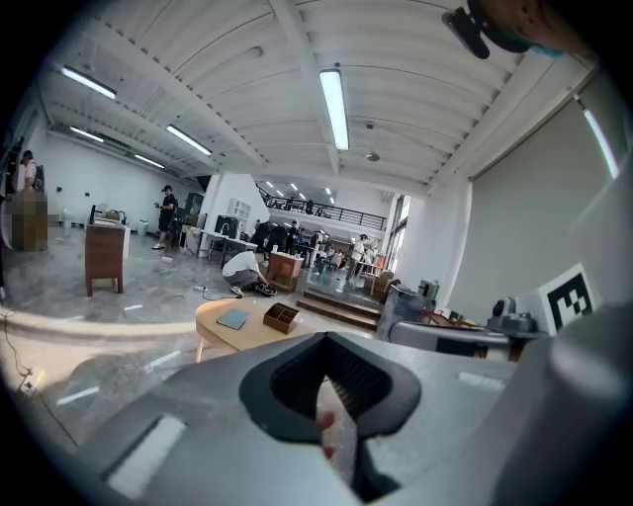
(1) Tell me how far it is between the table at (237, 332) and pixel (343, 121). Report lengths in metres. Format: JSON
Solution: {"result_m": 2.16}
(2) How far would I have to move to get from pixel (454, 256) to pixel (402, 139) in a straight line? Report lengths in metres. Format: JSON
Solution: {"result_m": 1.69}
(3) Pick the nearer of the table at (237, 332) and pixel (391, 301). Format: JSON
Solution: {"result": "table at (237, 332)"}
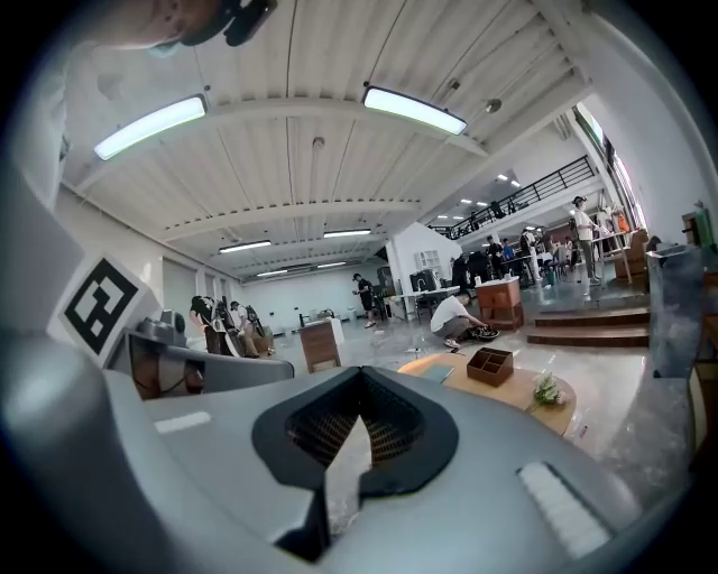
(4) Tell me how far it is between pixel (290, 170) and pixel (260, 262). Report lengths in metres. Format: JSON
Solution: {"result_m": 3.50}
(5) How far would I have to move to get from pixel (229, 154) to pixel (269, 163) in a straight line? Report lengths in metres. Format: JSON
Solution: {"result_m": 0.52}
(6) Pick the nearer of pixel (313, 269) and pixel (269, 163). Format: JSON
Solution: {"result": "pixel (269, 163)"}
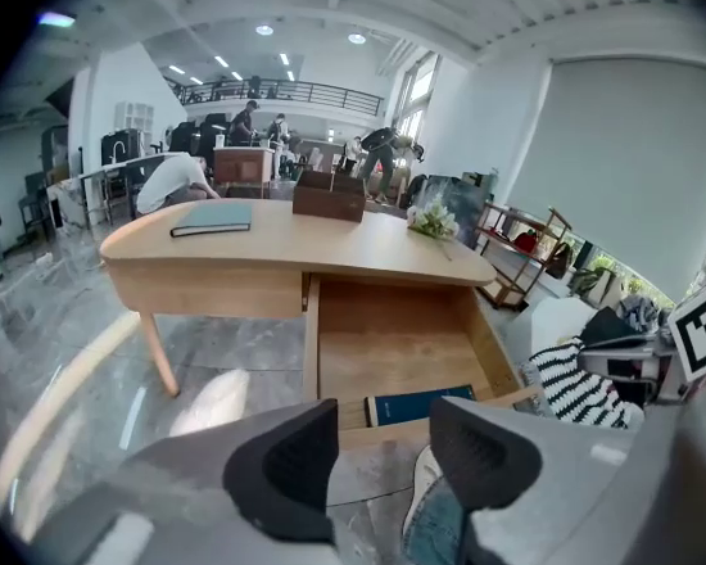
(7) Tell me how far it is between the brown box at (330, 200) and the drawer at (394, 342). Report lengths in metres. Format: JSON
Solution: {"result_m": 0.39}
(8) How far would I have to move to get from pixel (502, 280) to pixel (298, 204) in a straight line? Report lengths in metres. Format: JSON
Solution: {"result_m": 1.57}
(9) Pick the nearer of the brown box at (330, 200) and the drawer at (394, 342). Format: JSON
Solution: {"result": "drawer"}
